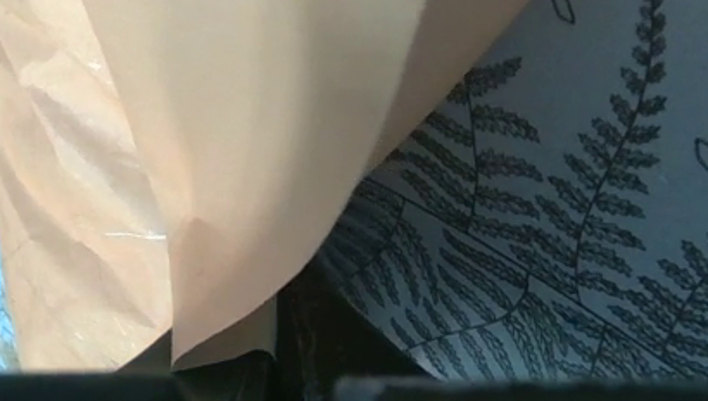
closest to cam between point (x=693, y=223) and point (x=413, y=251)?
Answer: Of point (x=693, y=223) and point (x=413, y=251), the camera is closer to point (x=693, y=223).
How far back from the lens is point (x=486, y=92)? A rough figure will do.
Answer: The distance between the lens and point (x=486, y=92) is 4 in.
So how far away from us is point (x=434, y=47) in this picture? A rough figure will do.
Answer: The distance from the camera to point (x=434, y=47) comes out to 4 in.
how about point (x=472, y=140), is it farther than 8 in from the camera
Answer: no
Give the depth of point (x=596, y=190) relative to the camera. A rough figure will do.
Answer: The estimated depth of point (x=596, y=190) from the camera is 4 in.
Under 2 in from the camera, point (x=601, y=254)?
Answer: no
